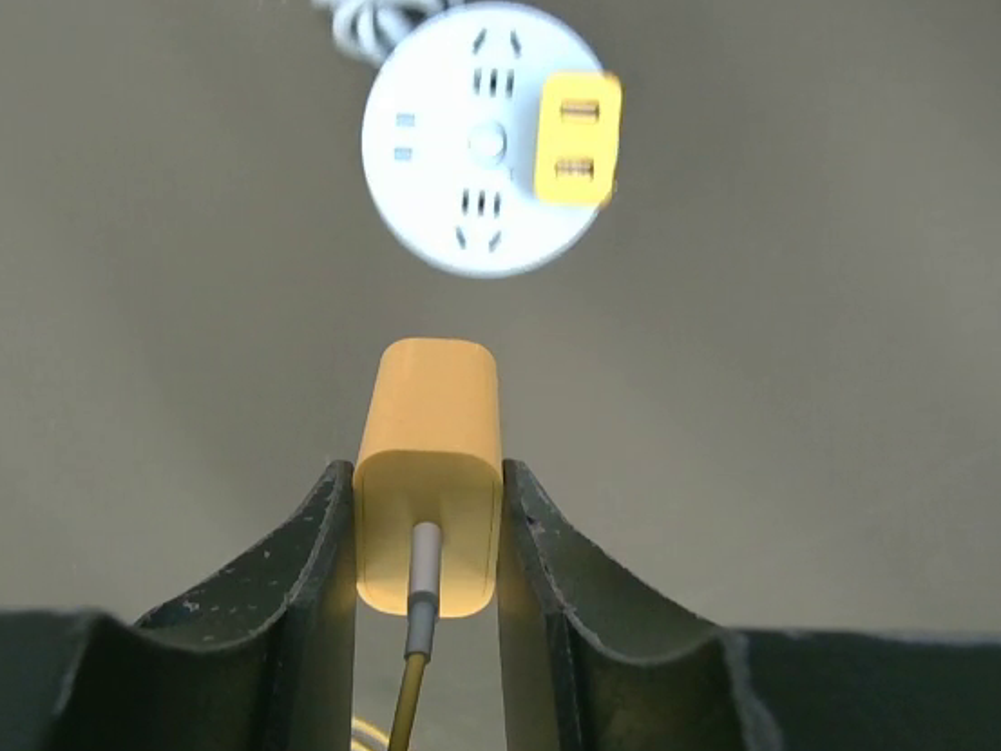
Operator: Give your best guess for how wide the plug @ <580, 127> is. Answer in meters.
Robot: Looks like 0.025 m.
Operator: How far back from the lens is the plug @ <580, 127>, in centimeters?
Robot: Looks like 22.7 cm.
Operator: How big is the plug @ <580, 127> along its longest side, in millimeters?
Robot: That's around 40 mm.
